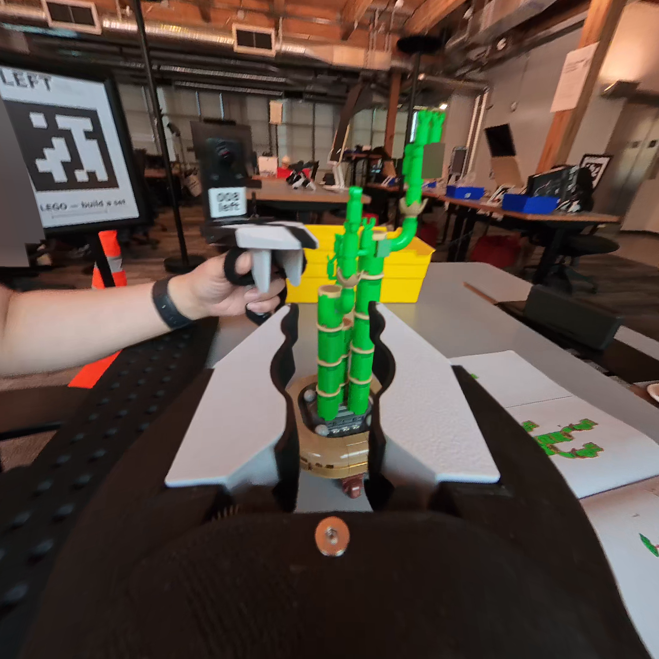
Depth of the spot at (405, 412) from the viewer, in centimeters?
7.7 cm
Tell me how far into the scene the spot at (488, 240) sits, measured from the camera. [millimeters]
3219 mm
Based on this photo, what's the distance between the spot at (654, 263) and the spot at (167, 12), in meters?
8.331 m
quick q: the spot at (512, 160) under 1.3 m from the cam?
nope
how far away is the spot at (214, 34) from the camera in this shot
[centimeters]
502.1 cm
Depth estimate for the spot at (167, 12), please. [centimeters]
503.7 cm
